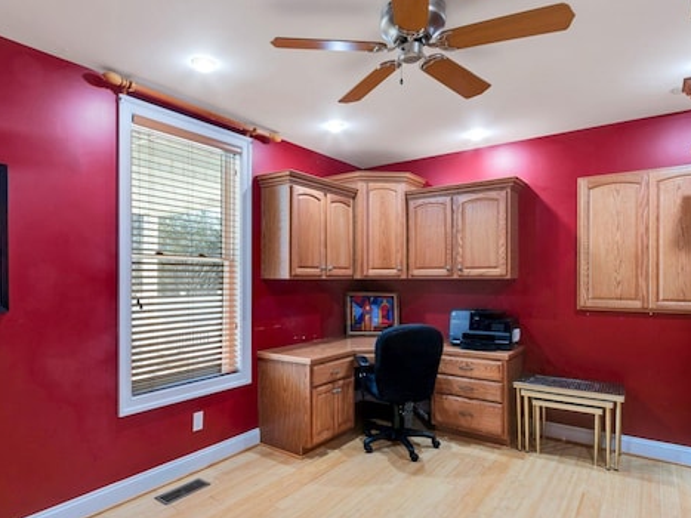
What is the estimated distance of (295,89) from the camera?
9.26 feet

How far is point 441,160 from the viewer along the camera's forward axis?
4381mm

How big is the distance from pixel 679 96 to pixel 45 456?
4.42 meters

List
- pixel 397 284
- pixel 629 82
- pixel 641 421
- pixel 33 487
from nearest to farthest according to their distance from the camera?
pixel 33 487 → pixel 629 82 → pixel 641 421 → pixel 397 284

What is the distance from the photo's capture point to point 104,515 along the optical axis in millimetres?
2372

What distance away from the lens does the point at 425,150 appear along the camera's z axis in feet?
14.0

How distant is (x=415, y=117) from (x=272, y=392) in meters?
2.36

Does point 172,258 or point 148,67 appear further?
point 172,258

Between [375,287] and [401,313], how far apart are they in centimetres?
40

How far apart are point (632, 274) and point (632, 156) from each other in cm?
89

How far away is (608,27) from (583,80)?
0.62m

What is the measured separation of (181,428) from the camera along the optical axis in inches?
114

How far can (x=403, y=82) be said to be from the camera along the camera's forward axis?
108 inches

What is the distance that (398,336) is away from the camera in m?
3.15

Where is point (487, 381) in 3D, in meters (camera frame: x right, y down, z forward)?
(1.09, 0.95, 3.48)

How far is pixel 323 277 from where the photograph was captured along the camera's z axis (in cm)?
377

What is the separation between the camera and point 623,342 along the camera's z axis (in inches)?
137

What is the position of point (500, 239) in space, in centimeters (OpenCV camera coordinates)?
(125, -16, 367)

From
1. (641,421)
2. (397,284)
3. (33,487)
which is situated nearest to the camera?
(33,487)

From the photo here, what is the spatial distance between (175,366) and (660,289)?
3484 millimetres

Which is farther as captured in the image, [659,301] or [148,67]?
[659,301]

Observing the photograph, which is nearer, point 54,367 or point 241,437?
point 54,367

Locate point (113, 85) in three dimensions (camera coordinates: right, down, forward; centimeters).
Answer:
(-137, -102, 253)
